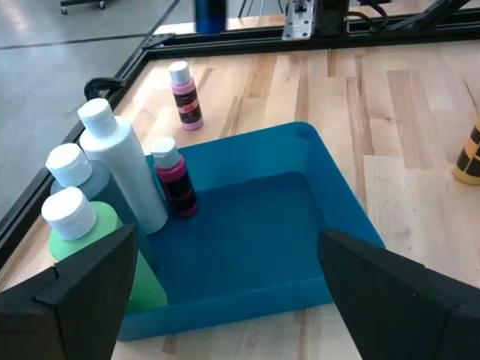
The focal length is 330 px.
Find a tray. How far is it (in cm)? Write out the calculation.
Position in the image: (239, 273)
Edges: (220, 140), (256, 316)
Size in pixels = sqrt((256 - 220)^2 + (316 - 140)^2) = 180 px
True size: about 18.8 cm
Distance = focal length * true size / size in pixels = 330 * 18.8 / 180 = 34.5 cm
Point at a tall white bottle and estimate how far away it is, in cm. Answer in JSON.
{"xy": [110, 144], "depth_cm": 28.1}
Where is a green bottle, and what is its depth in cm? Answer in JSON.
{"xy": [81, 220], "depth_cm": 20.2}
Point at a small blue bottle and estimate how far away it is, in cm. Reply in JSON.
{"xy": [81, 173], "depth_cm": 23.9}
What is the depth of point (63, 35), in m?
3.516
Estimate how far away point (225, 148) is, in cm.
37.1
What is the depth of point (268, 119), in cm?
48.1
